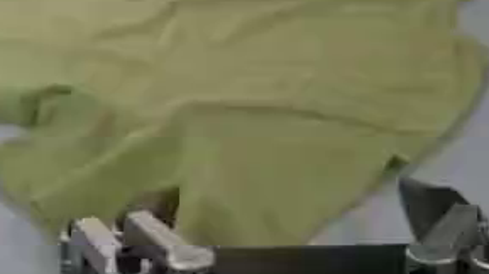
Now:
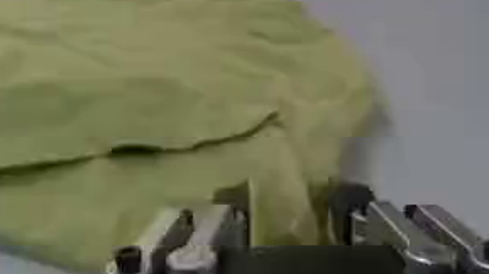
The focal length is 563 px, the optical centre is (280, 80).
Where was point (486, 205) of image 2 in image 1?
out of view
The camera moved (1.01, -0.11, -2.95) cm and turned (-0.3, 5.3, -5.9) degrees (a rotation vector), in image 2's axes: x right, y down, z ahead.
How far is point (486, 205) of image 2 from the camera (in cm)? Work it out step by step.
Match in image 1: out of view, so can't triangulate
Estimated depth ≈ 29.1 cm
